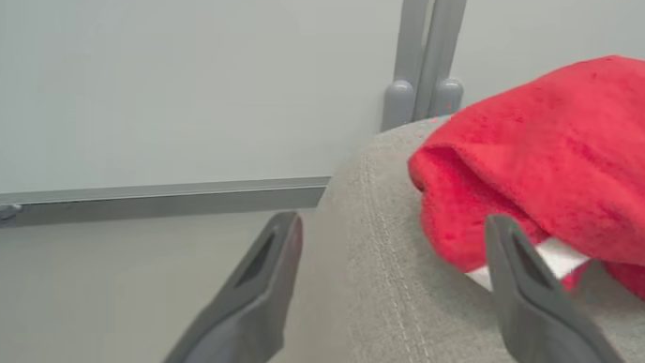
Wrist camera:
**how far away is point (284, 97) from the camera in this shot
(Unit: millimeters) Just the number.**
578

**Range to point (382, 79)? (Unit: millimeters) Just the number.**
576

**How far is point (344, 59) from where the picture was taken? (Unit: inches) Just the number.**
21.8

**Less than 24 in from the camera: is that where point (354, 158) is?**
Yes.

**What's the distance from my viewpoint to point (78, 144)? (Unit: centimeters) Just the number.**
59.0

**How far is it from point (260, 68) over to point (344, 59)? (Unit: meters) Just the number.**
0.100

